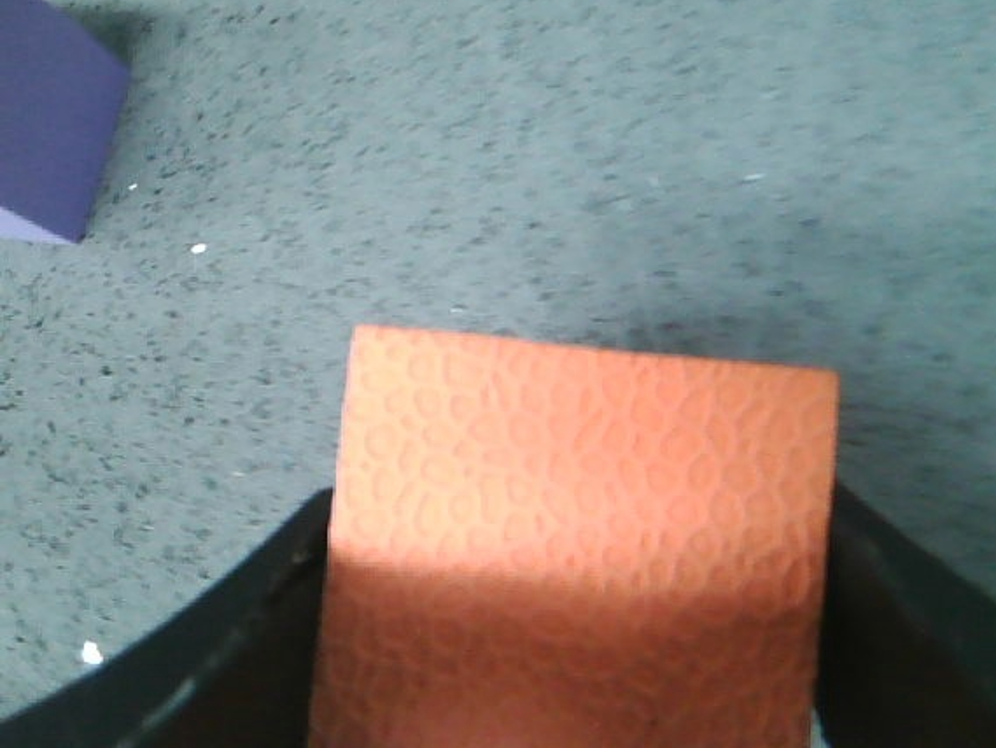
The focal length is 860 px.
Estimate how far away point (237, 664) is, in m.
0.076
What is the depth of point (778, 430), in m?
0.100
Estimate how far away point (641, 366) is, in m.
0.101
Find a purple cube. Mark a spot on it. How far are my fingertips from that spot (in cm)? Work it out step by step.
Where the fingertips would meet: pixel (576, 544), depth ≈ 11.7 cm
Purple cube: pixel (49, 100), depth ≈ 23.9 cm
Forward = object depth − fingertip depth = 23.9 − 11.7 = 12.2 cm
Right of the fingertips ≈ -14.1 cm
Down from the fingertips ≈ -8.9 cm
Total distance = √(forward² + right² + down²) = √(12.2² + (-14.1)² + (-8.9)²) = 20.7 cm
